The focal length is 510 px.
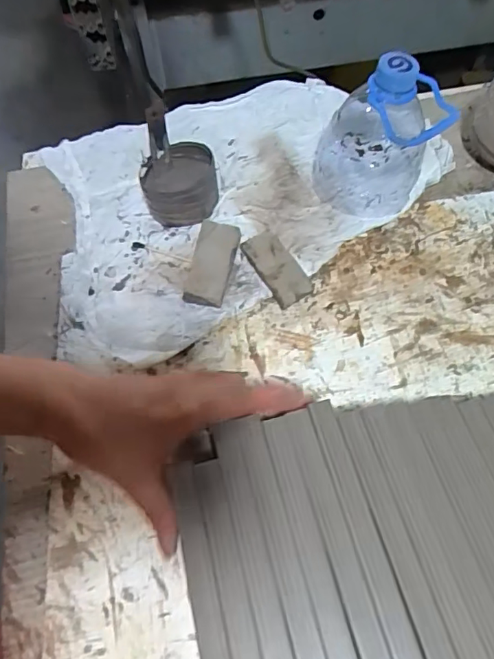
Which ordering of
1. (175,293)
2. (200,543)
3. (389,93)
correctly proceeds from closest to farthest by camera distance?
(200,543), (389,93), (175,293)

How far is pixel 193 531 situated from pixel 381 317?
0.216 meters

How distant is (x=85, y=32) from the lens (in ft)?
3.331

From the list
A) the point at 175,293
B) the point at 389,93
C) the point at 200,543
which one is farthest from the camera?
the point at 175,293

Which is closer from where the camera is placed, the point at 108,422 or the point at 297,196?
the point at 108,422

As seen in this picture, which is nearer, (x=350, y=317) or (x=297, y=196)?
(x=350, y=317)

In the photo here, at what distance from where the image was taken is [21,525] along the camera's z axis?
36.5 centimetres

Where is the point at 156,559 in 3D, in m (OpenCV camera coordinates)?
(-0.056, 0.143, 0.346)

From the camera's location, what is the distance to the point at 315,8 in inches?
49.77

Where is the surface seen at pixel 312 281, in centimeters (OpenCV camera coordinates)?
(5.7, -4.2, 43.3)

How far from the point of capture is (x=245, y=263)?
437 millimetres

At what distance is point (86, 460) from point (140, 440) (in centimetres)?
3.4

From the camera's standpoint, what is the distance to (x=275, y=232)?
1.464 feet

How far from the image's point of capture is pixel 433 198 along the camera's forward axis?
47.5 centimetres

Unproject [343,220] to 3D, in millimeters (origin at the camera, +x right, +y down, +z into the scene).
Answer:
(87, -98, 450)

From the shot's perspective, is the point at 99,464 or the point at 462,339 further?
the point at 462,339

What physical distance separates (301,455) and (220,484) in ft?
0.168

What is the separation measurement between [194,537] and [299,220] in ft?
0.891

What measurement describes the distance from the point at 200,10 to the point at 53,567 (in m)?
1.390

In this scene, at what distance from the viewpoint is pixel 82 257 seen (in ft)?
1.476

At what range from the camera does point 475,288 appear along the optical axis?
0.424 metres

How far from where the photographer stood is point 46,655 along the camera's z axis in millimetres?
330

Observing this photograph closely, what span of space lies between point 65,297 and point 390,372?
0.273 m
